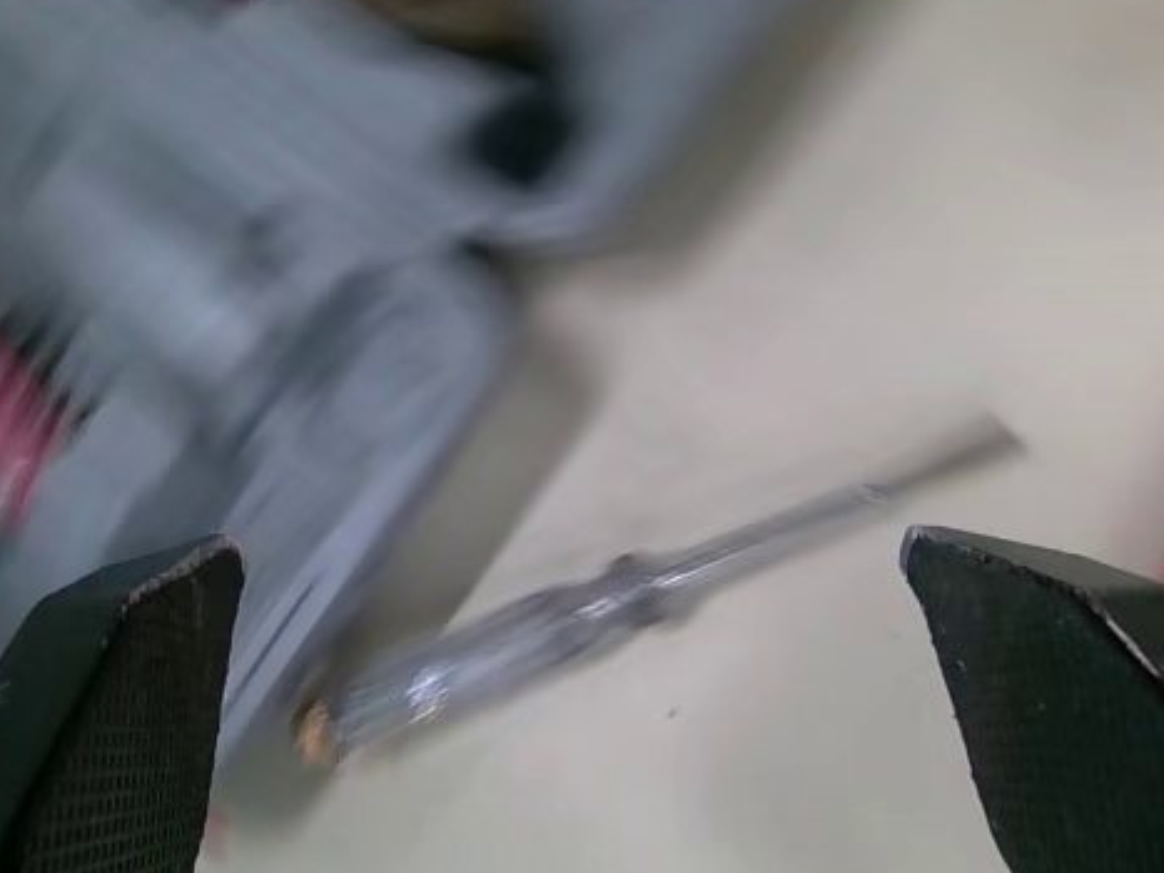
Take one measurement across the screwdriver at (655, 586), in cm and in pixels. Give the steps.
Actual span: about 12.7 cm
Edge pixels: (297, 739), (1012, 434)
Span in the image = sqrt((1012 - 297)^2 + (739 - 434)^2) = 777 px
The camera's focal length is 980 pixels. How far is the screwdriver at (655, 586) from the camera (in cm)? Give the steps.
Depth = focal length * actual span / span in the image = 980 * 12.7 / 777 = 16.0 cm
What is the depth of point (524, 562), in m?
0.17
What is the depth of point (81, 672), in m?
0.07
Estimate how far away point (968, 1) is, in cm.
15.3
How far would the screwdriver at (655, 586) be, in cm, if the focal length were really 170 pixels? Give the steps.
Depth = focal length * actual span / span in the image = 170 * 12.7 / 777 = 2.8 cm
